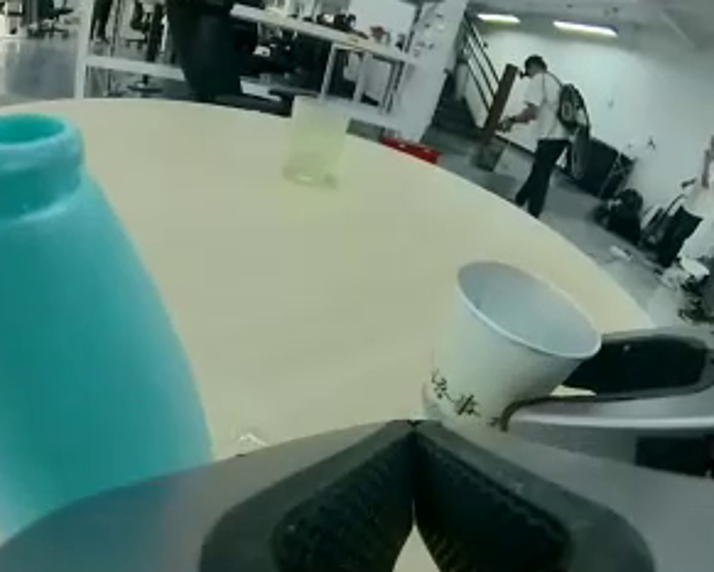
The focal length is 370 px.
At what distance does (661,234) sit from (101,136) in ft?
15.949

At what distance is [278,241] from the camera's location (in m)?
0.328

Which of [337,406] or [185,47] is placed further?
[185,47]

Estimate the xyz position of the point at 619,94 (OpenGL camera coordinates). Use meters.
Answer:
(3.351, 2.436, -3.671)

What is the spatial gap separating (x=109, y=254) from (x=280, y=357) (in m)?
0.156

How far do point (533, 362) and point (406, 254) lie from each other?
24.7 centimetres

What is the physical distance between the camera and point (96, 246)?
0.231 feet

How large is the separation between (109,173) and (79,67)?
174.0 cm

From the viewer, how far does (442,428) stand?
104 millimetres

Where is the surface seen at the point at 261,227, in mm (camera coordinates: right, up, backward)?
(-90, 54, -342)

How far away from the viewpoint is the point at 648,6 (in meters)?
2.414

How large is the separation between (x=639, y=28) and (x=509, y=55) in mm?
1968

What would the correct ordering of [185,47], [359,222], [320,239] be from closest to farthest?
[320,239] → [359,222] → [185,47]

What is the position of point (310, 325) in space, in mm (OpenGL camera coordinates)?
(-32, -27, -251)

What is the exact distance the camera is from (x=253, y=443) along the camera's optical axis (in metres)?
0.171

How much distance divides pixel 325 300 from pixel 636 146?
5.167 meters

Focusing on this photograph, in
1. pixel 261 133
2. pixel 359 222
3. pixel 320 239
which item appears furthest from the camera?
pixel 261 133

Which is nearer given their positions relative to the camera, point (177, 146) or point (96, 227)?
point (96, 227)

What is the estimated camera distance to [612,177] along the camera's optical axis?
388.8cm

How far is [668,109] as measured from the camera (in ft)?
10.564

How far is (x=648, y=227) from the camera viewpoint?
11.652 feet

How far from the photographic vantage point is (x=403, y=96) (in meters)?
2.330
